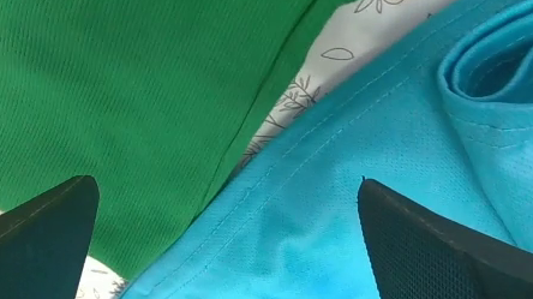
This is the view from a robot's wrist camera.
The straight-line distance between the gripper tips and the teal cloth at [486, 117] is 8.8 centimeters.
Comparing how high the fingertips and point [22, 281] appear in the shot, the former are higher.
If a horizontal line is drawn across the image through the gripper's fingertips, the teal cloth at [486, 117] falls above it.
